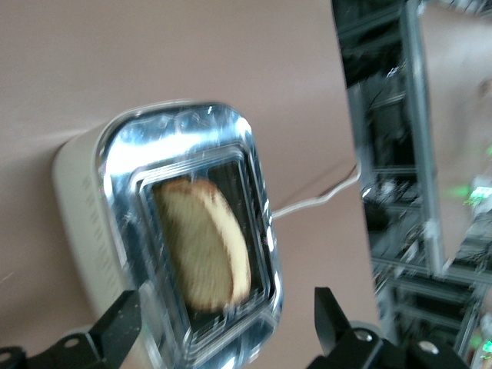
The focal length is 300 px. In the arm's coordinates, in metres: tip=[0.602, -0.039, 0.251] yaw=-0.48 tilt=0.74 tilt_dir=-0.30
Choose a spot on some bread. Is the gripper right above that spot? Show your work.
Bread: pixel (203, 241)
Going straight down, the gripper lands at: (161, 266)
Gap right in the image ≈ 0.026 m
Gap up in the image ≈ 0.018 m
Image right, in the arm's axes = (cos(yaw), sin(yaw)) = (cos(-0.48), sin(-0.48)) = (0.887, -0.462)
Image up, in the arm's axes = (-sin(yaw), cos(yaw)) = (0.462, 0.887)
Move = gap right × image right + gap up × image up = 0.026 × (0.887, -0.462) + 0.018 × (0.462, 0.887) = (0.031, 0.004) m
Target = tip + move = (0.602, -0.039) + (0.031, 0.004) = (0.633, -0.035) m
Distance to move = √(0.031² + 0.004²) = 0.031 m
Lined up (within 0.02 m)? 0.031 ≥ 0.02, so no
